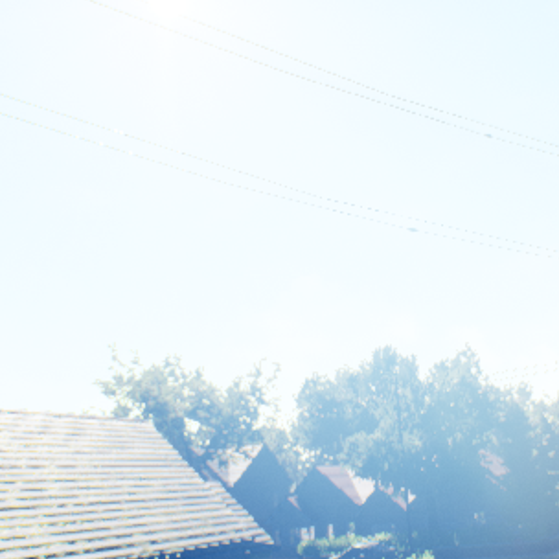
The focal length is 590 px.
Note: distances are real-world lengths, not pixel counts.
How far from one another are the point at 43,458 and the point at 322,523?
44572 millimetres

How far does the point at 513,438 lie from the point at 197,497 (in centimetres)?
2943

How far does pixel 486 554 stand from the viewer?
128 ft

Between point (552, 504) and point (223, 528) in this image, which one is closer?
point (223, 528)

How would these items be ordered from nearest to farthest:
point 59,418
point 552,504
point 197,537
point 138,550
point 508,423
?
point 138,550
point 197,537
point 59,418
point 552,504
point 508,423

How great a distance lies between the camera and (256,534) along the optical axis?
21466mm

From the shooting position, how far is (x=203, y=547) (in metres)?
18.8

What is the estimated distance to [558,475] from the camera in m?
47.3

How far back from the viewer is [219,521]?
20.5 metres

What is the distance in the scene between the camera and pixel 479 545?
39.5 metres

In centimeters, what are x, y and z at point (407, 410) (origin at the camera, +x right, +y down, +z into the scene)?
(1069, 1038, 4679)

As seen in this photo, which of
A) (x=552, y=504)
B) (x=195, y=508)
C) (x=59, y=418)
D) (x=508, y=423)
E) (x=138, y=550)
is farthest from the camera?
(x=508, y=423)

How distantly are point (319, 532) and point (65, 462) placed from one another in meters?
44.3

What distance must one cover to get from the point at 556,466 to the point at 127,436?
38.7 meters

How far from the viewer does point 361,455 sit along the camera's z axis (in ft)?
144

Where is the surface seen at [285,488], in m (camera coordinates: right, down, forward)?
(1.98, 24.32, 73.42)

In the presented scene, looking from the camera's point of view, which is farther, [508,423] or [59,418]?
[508,423]

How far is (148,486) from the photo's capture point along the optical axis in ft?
67.3

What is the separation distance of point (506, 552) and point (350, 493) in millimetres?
20916

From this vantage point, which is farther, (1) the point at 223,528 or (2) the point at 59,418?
(2) the point at 59,418

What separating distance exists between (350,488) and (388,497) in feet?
20.6

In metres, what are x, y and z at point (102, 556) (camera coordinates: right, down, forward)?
(-4.00, 6.71, 16.49)

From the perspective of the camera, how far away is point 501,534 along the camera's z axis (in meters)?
38.8
